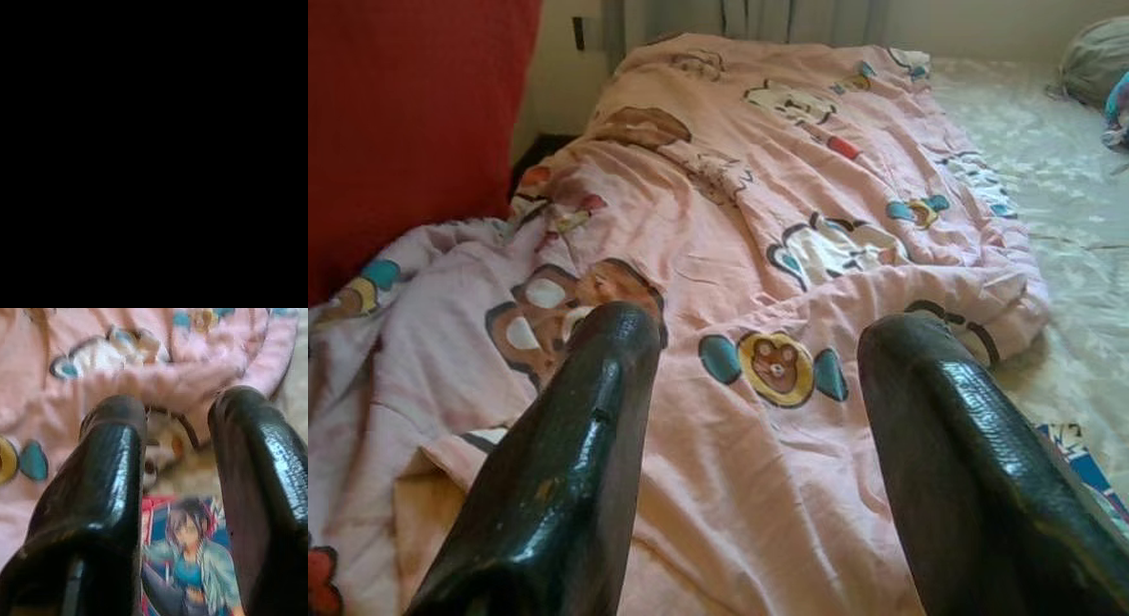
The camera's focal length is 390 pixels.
Depth check: which is nearer the camera, point (20, 372) or the book at pixel (187, 573)?
Answer: the book at pixel (187, 573)
Is point (53, 323) at a shallower depth than point (211, 355)? Reply YES or NO.
Answer: NO
When you look at this photo, can you tell me which of the two, point (279, 375) or point (54, 485), is positioned farther away from the camera that took it?
Answer: point (279, 375)
How far is the book at pixel (187, 573) to point (279, 375) in centimetres?
Answer: 31 cm
Depth reading at point (159, 450) in centimetres?
Answer: 45 cm
What's the length of the vector from point (54, 485) to point (139, 396) in centimetres?
Answer: 38 cm
Let me know the depth of point (139, 396). Report lengths in centimetres.
Answer: 44 cm
